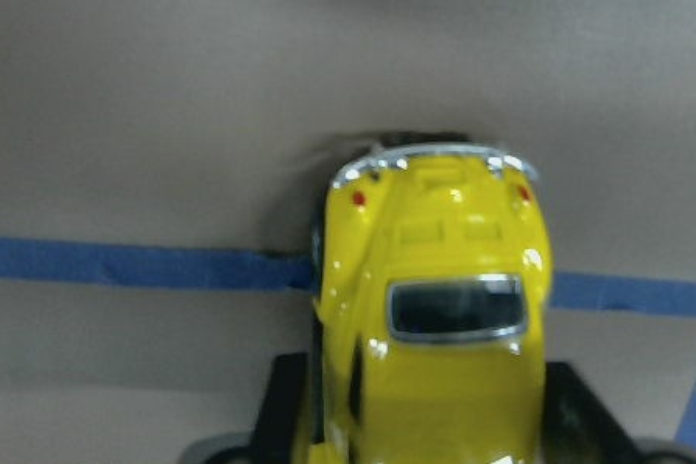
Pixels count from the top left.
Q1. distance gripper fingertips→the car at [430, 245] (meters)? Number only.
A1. 0.050

